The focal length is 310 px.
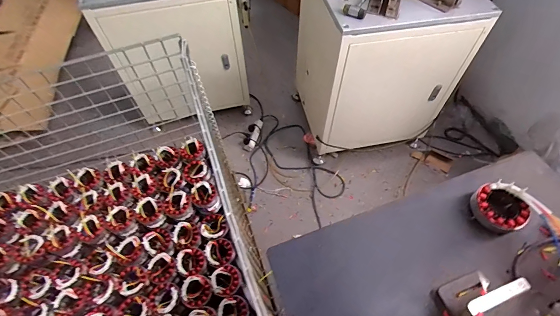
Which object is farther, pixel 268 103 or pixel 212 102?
pixel 268 103

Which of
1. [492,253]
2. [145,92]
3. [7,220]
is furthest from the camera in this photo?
[7,220]

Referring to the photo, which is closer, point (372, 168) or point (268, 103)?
point (372, 168)

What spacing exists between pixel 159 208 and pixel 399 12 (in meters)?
0.988

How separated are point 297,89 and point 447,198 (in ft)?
4.049

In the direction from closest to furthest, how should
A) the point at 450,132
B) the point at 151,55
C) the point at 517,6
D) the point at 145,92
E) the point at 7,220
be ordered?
the point at 151,55 < the point at 145,92 < the point at 7,220 < the point at 517,6 < the point at 450,132

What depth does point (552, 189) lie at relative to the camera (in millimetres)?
606

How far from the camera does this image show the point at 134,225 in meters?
1.005

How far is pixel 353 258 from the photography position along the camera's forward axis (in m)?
0.531

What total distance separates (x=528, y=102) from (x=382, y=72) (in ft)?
2.496

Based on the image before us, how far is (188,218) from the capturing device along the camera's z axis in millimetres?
1044

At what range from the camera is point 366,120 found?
139.5 centimetres

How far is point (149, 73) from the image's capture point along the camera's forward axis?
0.879m

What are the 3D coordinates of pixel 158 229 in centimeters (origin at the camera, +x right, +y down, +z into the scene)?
(-39.6, 23.2, 101.6)

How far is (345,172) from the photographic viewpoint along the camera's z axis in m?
1.518

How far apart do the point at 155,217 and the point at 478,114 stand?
1626 mm

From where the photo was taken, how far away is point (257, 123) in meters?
1.662

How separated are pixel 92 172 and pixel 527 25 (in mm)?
1889

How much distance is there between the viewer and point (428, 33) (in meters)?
1.015

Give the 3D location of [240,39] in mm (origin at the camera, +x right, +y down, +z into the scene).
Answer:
(-173, -515, 1359)

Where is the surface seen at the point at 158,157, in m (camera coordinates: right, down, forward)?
(-0.439, -0.003, 1.128)

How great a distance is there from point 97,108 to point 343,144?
0.999 metres

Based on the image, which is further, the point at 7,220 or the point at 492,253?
the point at 7,220
